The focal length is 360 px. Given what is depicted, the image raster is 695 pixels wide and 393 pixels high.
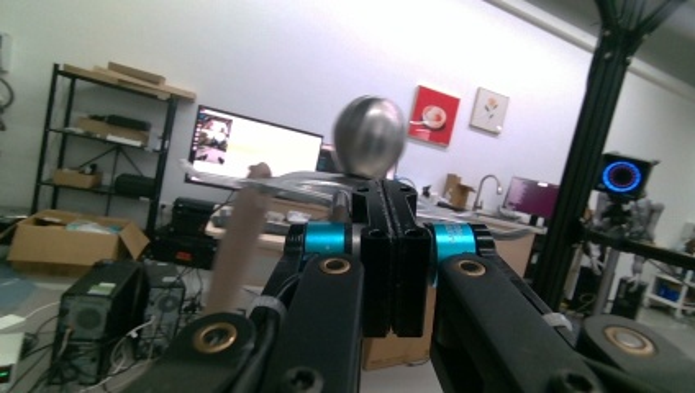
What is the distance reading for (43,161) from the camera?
7.898 feet

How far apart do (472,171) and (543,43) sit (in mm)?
1563

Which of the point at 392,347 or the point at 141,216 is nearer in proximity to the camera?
the point at 392,347

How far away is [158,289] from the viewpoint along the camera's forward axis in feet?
4.966

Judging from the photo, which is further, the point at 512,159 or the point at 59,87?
the point at 512,159

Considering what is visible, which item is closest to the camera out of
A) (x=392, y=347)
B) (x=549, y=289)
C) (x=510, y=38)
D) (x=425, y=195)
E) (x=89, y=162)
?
(x=549, y=289)

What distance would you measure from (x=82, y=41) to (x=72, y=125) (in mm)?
580

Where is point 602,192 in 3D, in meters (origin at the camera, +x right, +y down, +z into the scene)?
(0.818, -0.012, 1.134)

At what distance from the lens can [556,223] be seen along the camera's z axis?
52.55 inches

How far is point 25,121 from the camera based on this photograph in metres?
2.395

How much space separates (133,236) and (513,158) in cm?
348.7

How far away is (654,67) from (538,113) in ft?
5.780

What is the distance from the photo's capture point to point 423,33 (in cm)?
325.6

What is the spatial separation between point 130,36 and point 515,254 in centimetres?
364.8

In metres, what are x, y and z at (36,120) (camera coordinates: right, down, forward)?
(-2.124, -0.519, 2.413)

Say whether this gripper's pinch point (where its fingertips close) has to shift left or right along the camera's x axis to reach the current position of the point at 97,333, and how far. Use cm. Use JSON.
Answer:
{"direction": "left", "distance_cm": 92.9}

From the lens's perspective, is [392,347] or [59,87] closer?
[392,347]

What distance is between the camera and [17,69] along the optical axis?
2350mm

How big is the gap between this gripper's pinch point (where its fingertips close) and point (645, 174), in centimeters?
129.0

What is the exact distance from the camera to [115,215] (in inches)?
102.92

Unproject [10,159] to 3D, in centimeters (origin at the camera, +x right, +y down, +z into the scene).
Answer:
(-227.9, -24.8, 239.1)

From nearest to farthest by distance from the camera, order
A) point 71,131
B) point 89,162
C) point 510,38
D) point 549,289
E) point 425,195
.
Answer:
point 549,289 → point 71,131 → point 89,162 → point 425,195 → point 510,38

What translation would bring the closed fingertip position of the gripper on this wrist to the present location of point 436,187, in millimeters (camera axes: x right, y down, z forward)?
(860, -93, 3364)

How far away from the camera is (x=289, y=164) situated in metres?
1.744

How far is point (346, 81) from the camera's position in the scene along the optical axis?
10.098 feet

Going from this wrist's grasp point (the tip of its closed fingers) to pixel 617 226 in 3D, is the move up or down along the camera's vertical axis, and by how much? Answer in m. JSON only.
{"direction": "down", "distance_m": 0.093}

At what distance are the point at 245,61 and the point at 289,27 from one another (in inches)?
18.14
